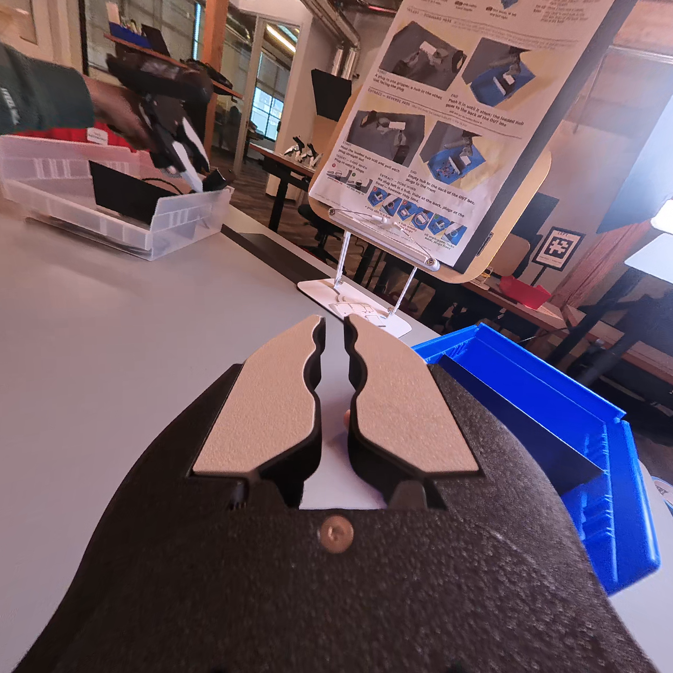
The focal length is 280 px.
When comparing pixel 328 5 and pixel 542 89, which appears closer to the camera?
pixel 542 89

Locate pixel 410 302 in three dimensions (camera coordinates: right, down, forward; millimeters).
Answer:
(753, -346, 2856)

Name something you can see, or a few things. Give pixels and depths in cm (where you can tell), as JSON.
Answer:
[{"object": "clear bin", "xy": [175, 225]}, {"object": "white stand", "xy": [355, 306], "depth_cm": 57.2}, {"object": "hub", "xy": [215, 180], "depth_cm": 55.8}, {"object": "blue bin", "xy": [546, 419]}, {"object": "grey table", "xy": [127, 346], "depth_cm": 29.5}]

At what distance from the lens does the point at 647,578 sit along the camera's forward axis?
294mm

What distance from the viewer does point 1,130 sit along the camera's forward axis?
0.316 metres

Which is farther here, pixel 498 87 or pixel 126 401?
pixel 498 87

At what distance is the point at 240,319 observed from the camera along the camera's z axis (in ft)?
1.338

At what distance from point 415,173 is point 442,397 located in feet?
1.569

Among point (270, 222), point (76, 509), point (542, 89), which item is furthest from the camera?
point (270, 222)

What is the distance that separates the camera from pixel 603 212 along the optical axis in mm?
3550

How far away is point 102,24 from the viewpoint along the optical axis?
431.5 cm

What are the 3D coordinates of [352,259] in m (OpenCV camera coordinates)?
(0.220, -1.032, 3.804)

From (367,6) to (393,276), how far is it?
13.332 feet

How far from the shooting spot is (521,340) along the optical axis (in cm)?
170.8

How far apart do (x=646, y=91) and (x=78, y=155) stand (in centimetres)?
553.6

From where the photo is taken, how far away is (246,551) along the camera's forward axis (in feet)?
0.155

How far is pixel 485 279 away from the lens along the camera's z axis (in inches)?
64.83

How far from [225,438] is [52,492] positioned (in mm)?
201
